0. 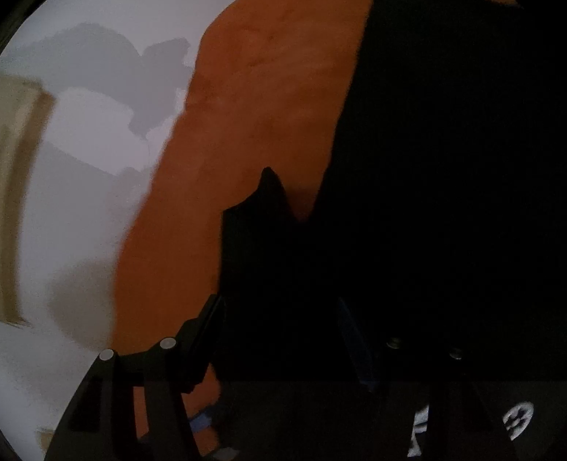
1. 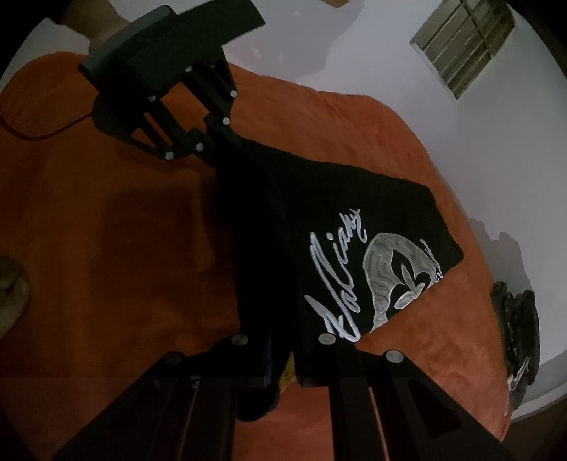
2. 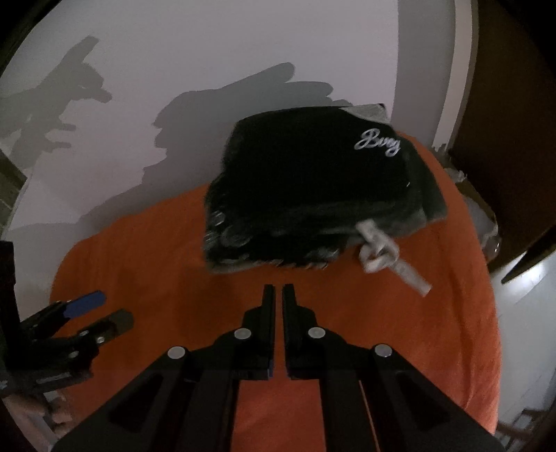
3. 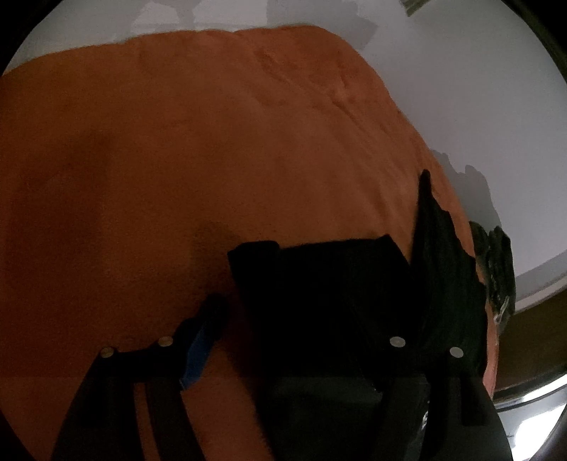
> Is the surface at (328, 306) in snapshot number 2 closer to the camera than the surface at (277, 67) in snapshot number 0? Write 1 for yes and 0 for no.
0
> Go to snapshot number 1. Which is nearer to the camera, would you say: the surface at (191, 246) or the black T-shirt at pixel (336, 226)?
surface at (191, 246)
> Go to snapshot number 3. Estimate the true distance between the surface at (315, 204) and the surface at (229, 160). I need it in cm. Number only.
7.6
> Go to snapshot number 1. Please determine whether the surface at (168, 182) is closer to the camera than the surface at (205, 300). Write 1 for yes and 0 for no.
0
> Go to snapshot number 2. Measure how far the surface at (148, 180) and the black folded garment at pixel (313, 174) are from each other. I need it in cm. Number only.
67.4
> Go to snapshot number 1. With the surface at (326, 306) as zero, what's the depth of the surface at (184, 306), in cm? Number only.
-4.3
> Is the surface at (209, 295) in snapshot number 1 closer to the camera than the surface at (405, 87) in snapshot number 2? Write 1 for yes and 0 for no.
1
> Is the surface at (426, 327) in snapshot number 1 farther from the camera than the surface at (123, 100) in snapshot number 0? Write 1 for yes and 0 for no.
0
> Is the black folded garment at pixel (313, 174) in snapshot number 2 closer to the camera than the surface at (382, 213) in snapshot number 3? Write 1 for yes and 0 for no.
0
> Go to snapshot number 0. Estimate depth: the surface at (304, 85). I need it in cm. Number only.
22.8
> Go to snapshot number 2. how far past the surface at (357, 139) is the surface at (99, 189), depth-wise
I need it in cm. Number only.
36.4
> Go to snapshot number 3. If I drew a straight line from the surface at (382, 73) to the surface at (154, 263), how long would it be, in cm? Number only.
105.2
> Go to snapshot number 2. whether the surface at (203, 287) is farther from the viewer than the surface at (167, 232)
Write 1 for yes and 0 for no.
0
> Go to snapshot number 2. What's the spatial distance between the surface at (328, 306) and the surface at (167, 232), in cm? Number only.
45.4
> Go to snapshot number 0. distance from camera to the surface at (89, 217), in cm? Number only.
41.6
